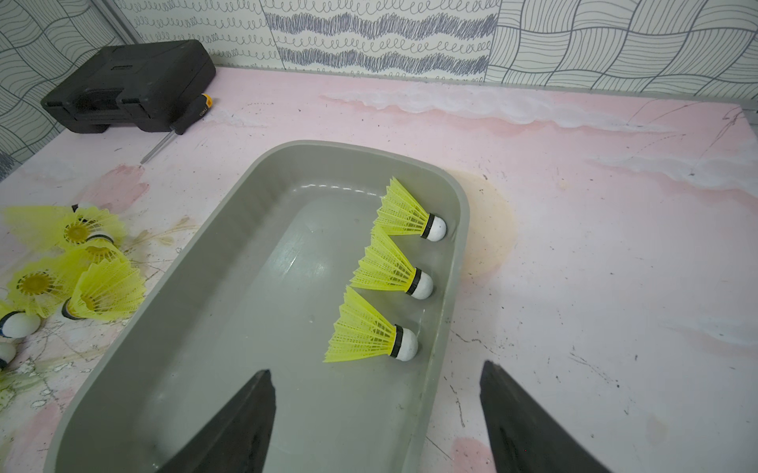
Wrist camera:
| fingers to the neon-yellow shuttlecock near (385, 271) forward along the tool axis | 5.7 inches |
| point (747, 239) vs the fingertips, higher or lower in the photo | higher |
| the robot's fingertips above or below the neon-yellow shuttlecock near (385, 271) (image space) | below |
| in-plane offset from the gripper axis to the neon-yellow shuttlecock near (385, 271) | 0.3 inches to the right; 2.2 inches down |
